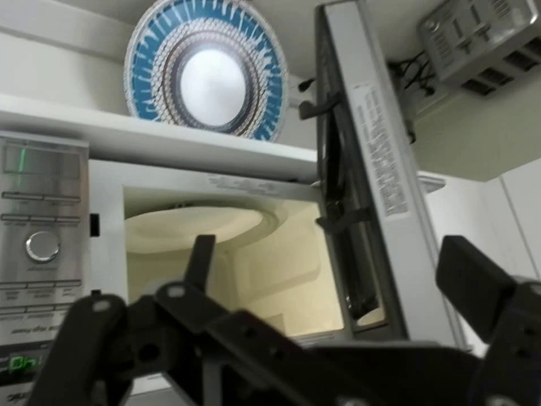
1. Is the separation between the boxy stainless-steel microwave oven at <107, 253> and the camera under 20 cm?
no
2. Give me the range from the camera to the point at <169, 364>. A rough figure will do.
11 cm
3. As seen in the photo, which lies farther from the camera: the point at <189, 133> or the point at <68, 140>?
the point at <189, 133>
4. The point at <471, 160> — depth? A rough figure will do.
129 cm
5. How far into the scene is the point at <302, 259>, counting from the camera? A rough figure will do.
68 cm
6. Tell me the distance from the camera to the point at <411, 36>. A rough figure will do.
119 cm
